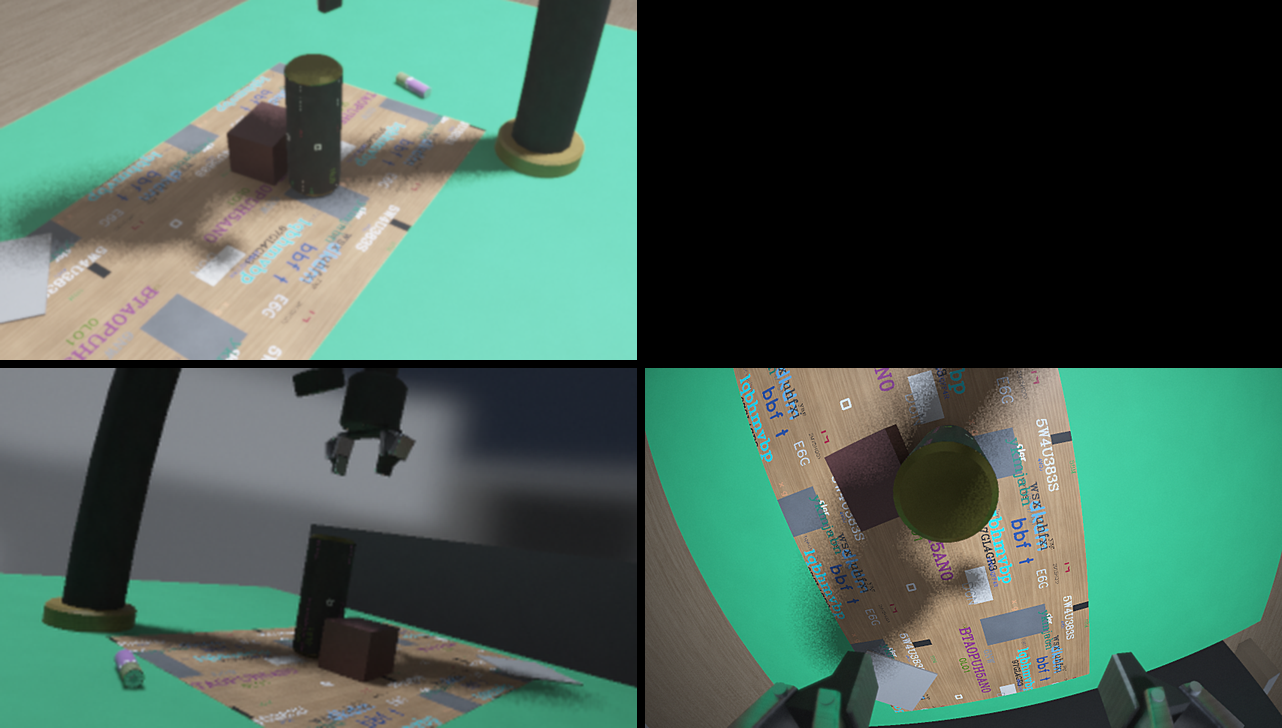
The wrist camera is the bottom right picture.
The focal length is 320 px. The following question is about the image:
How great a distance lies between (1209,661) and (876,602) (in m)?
0.672

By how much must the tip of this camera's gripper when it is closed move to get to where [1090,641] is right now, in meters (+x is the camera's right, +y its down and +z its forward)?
(0.155, 0.081, 0.283)

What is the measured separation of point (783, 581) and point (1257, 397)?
2.024 feet

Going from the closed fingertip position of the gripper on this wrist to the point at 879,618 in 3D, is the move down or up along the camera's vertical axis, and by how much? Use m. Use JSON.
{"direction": "down", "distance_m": 0.040}

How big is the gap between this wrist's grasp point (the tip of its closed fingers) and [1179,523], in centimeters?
32.9

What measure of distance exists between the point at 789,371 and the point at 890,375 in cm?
9.9

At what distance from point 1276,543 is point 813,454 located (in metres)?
0.641

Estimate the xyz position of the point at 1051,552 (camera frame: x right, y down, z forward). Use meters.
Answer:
(0.090, 0.005, 0.319)

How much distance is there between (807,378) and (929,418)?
0.121 meters

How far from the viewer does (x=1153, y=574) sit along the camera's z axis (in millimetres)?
338

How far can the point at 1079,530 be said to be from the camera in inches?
12.15

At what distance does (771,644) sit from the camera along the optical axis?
14.57 inches

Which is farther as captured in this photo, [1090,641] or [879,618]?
[1090,641]

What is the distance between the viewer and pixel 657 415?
0.740ft

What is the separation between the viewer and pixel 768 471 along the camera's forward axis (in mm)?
269

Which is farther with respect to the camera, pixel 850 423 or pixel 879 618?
pixel 879 618

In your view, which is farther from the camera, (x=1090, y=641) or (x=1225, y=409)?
(x=1090, y=641)

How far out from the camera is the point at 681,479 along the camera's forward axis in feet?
0.864

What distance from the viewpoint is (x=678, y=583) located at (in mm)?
1180

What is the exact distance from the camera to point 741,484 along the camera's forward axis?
0.273m

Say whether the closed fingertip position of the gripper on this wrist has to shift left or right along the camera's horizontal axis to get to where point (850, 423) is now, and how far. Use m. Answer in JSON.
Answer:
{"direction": "left", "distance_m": 0.110}

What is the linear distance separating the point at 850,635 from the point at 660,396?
0.383 m

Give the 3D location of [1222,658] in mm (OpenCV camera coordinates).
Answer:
(562, 240, 499)

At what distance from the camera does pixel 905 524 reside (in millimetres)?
161

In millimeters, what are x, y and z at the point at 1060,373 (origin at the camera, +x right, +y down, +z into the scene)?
(85, -154, 242)
